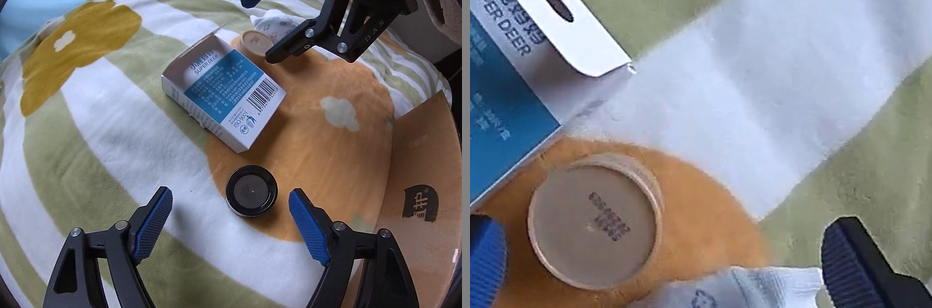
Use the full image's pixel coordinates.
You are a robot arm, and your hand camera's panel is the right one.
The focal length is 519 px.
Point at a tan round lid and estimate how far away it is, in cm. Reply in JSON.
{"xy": [594, 222], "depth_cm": 12.7}
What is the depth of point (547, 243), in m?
0.127
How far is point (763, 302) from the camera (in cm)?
12.8
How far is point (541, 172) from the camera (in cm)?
15.3
